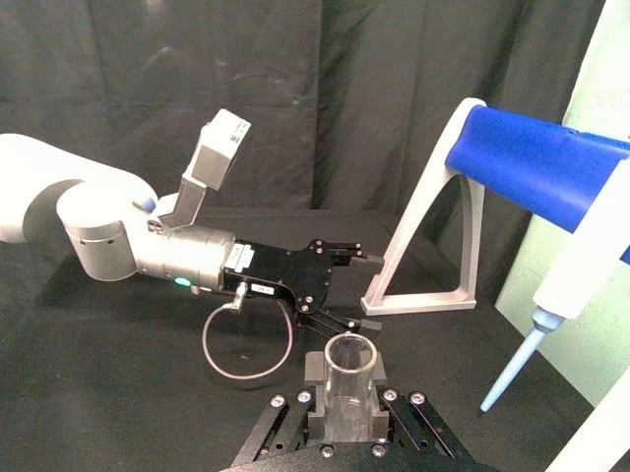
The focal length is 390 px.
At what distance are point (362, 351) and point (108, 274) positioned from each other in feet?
1.020

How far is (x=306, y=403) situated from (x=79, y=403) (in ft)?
1.037

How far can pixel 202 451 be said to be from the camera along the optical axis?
0.319 metres

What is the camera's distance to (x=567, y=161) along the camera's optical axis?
295mm

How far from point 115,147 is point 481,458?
2.484 ft

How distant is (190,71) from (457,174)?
49.8 cm

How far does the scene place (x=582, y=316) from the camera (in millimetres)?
753

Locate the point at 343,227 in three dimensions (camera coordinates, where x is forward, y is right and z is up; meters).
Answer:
(0.764, 0.057, 0.018)

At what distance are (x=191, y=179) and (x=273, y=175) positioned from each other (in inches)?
20.24

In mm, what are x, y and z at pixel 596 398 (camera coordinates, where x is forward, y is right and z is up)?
(731, 536, -309)

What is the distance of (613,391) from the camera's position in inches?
9.08

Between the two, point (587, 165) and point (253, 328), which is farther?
point (253, 328)

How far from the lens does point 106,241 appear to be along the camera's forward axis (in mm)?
340

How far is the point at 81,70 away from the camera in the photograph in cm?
66.9

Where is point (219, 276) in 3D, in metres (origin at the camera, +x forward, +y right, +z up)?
(0.349, -0.086, -0.036)

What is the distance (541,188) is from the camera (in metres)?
0.312

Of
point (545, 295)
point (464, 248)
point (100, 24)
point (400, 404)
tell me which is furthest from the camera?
point (100, 24)

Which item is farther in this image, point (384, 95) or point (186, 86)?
point (384, 95)

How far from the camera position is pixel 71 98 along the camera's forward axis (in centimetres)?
69.0

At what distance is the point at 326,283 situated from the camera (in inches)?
14.05

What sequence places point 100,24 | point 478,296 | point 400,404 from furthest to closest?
point 100,24, point 478,296, point 400,404

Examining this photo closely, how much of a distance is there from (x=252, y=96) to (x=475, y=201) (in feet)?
1.460

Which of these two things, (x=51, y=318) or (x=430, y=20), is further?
(x=430, y=20)
